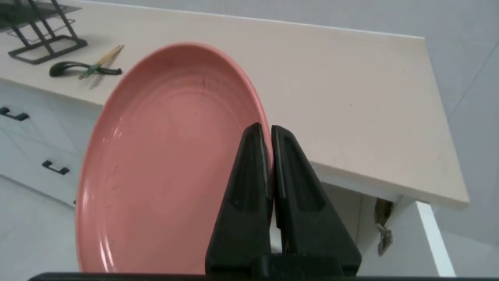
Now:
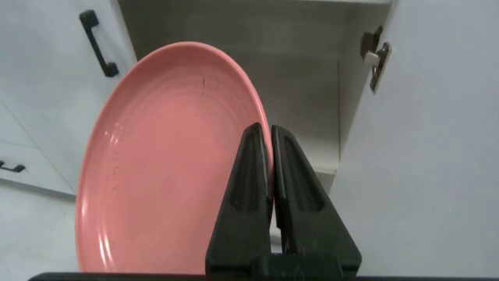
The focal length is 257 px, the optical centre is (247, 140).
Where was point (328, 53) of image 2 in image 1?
hidden
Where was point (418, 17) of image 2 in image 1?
[415, 240]
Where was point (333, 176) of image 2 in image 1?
hidden
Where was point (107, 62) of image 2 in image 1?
hidden
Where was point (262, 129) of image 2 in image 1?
on the gripper
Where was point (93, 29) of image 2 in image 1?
hidden
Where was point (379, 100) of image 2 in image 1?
[390, 256]
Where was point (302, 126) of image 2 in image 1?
hidden
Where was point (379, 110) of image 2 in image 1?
[389, 263]
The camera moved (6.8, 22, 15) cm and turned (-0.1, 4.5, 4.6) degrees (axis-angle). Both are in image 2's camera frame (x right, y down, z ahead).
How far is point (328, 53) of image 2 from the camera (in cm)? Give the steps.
Match in image 1: hidden, so can't triangulate
Depth ~ 73.4 cm
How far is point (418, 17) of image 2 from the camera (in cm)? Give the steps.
Match in image 1: (415, 240)
Lens distortion: small
Without the rotation = (415, 240) rotated by (0.1, -4.5, -4.6) degrees = (394, 222)
Shift in y = 222 - 17 = 205 px
Pixels from centre = 222 - 140 = 82 px
Depth = (focal length * move down - pixels from centre * move ahead) / shift = (257 * 22 - 82 * 15) / 205 = (5654 - 1230) / 205 = 4424 / 205 = 21.6 cm
